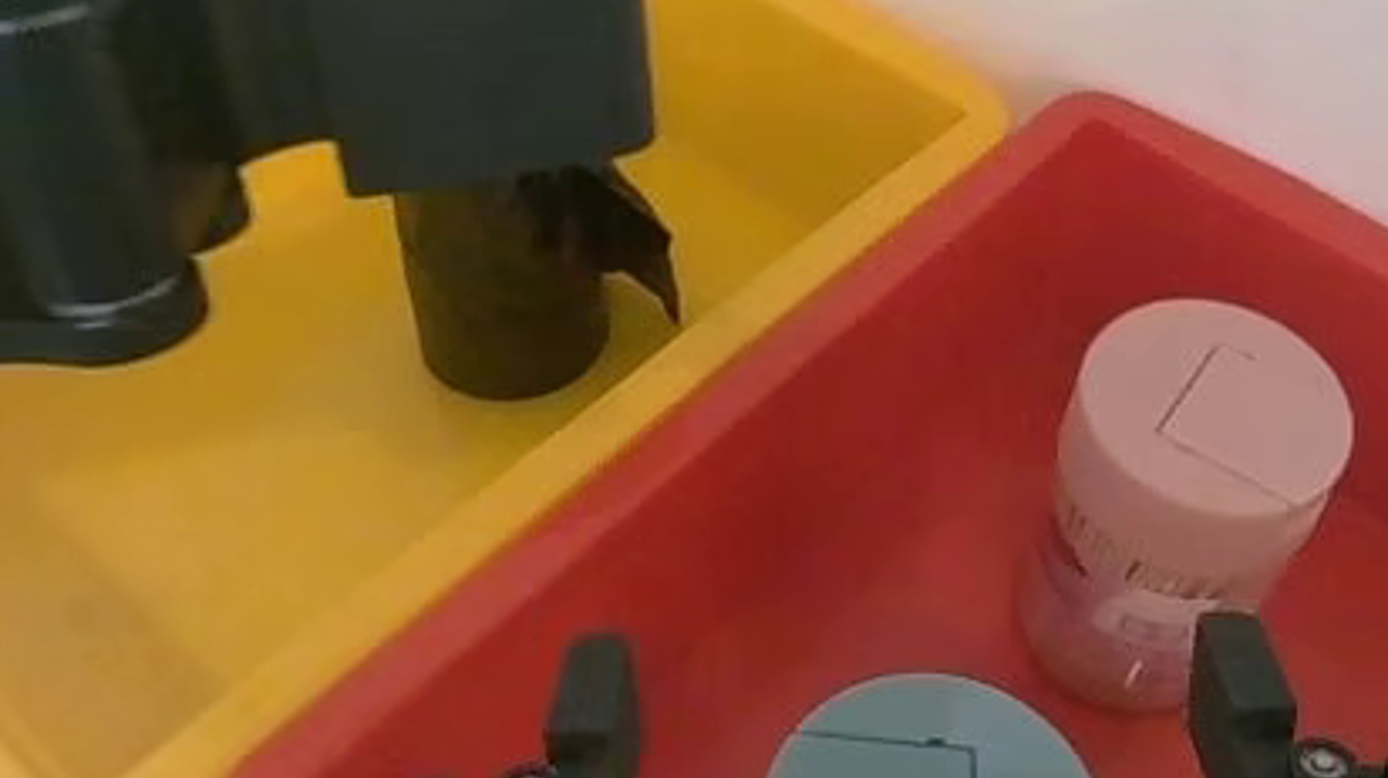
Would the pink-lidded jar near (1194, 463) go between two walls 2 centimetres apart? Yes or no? No
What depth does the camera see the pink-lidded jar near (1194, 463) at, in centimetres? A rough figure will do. 23 centimetres
